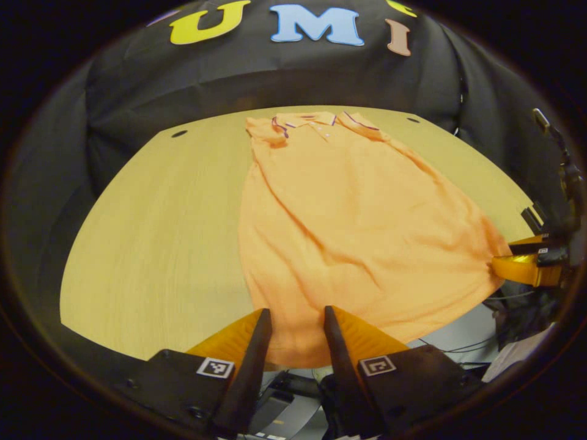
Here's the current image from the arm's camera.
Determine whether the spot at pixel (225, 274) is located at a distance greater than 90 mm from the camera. Yes.
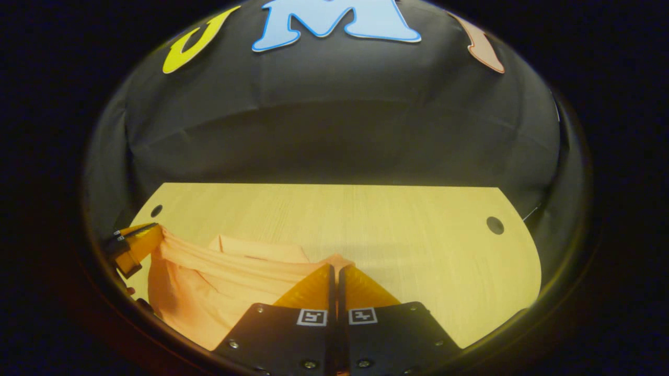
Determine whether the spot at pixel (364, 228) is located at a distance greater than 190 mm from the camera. Yes.
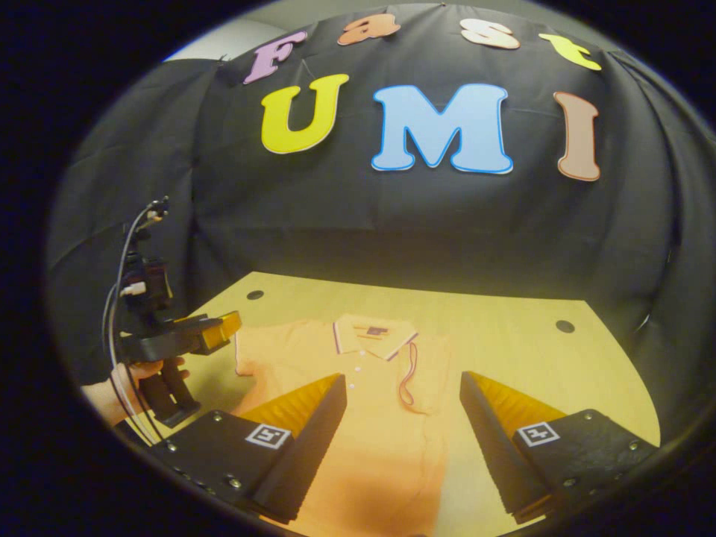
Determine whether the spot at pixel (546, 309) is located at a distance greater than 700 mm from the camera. No.
